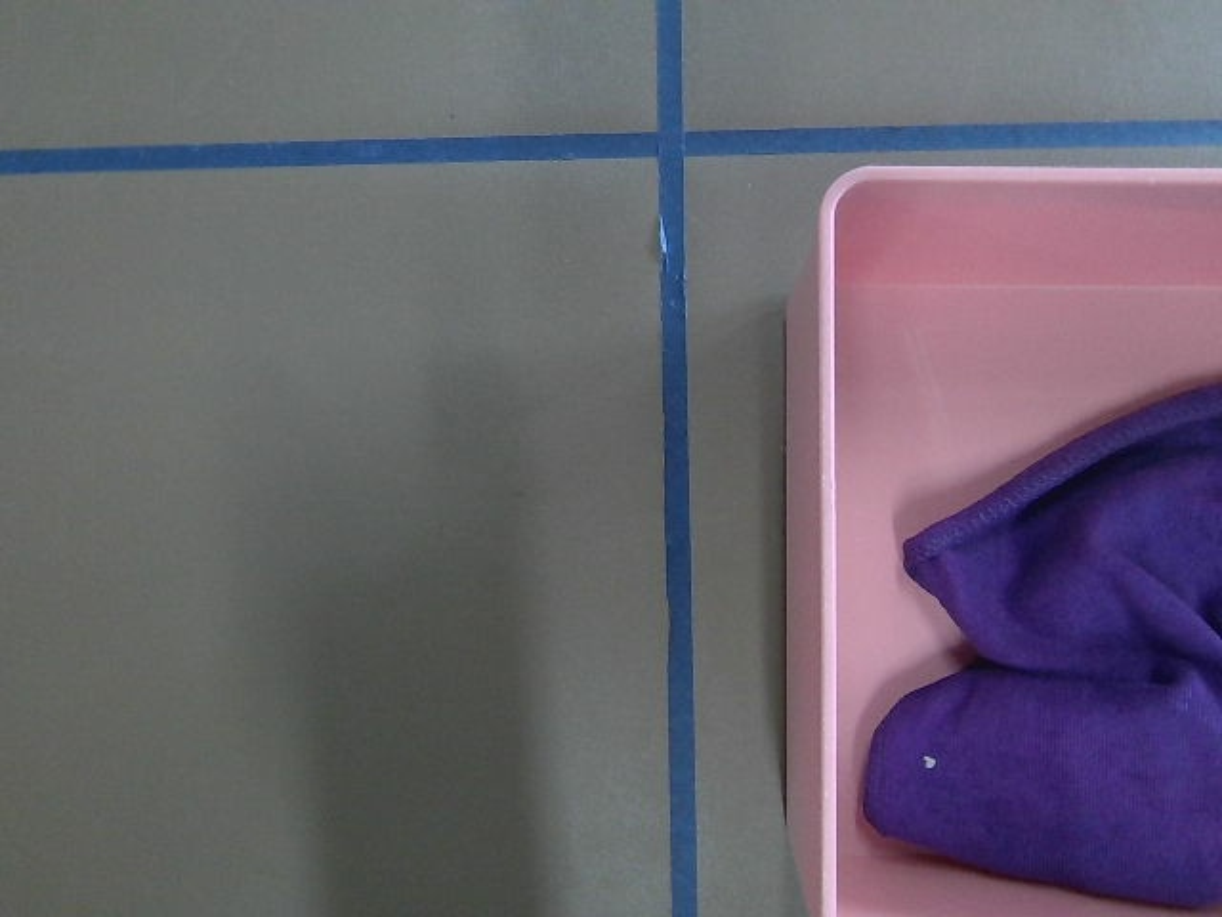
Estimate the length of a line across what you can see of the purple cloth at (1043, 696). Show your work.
Actual size: about 15.0 cm
Edges: (1043, 459), (1043, 879)
Size in the image = 879 - 459 = 420 px
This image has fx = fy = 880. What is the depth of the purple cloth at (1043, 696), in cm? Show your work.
Distance from the camera = focal length * actual size / size in the image = 880 * 15.0 / 420 = 31.4 cm
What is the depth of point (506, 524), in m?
0.35
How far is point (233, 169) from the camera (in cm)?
35.4
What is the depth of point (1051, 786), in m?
0.30
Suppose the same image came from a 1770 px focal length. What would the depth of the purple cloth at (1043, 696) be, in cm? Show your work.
Distance from the camera = focal length * actual size / size in the image = 1770 * 15.0 / 420 = 63.2 cm
